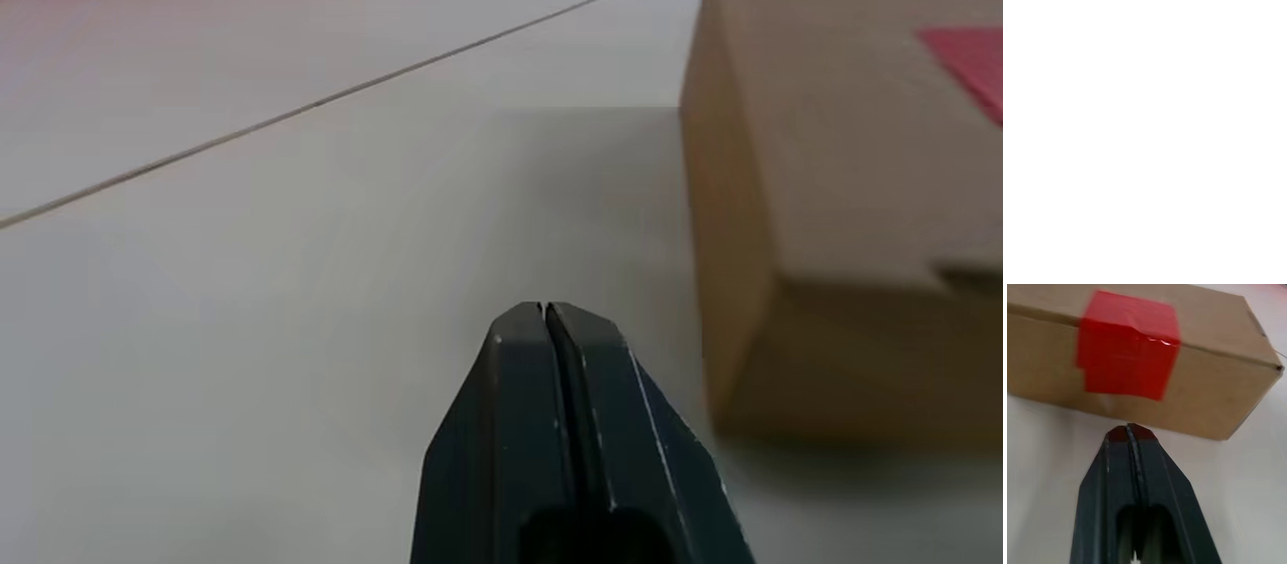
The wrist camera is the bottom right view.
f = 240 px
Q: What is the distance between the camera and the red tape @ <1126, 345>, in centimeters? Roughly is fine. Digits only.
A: 11
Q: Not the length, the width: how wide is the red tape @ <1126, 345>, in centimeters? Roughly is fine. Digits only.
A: 5
